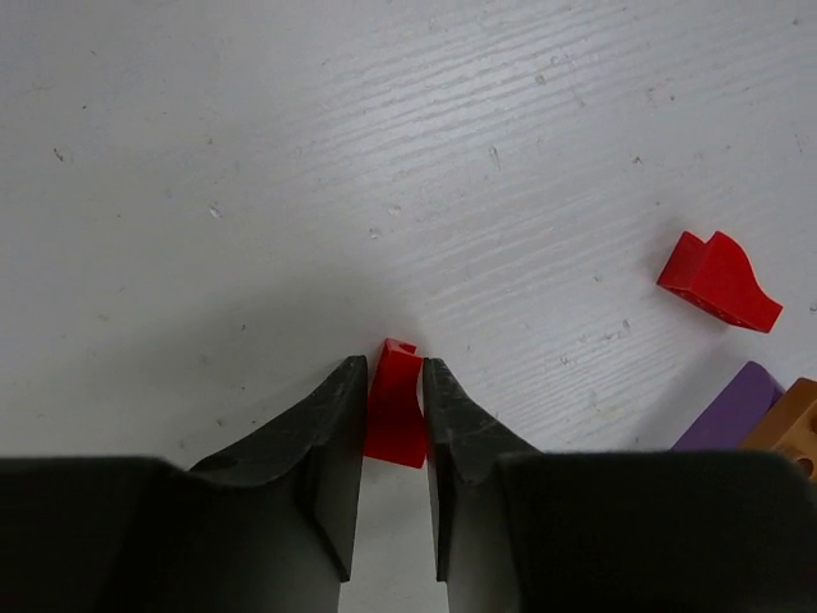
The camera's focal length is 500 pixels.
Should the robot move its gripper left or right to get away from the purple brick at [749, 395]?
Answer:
left
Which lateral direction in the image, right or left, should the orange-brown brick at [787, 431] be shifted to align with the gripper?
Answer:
left
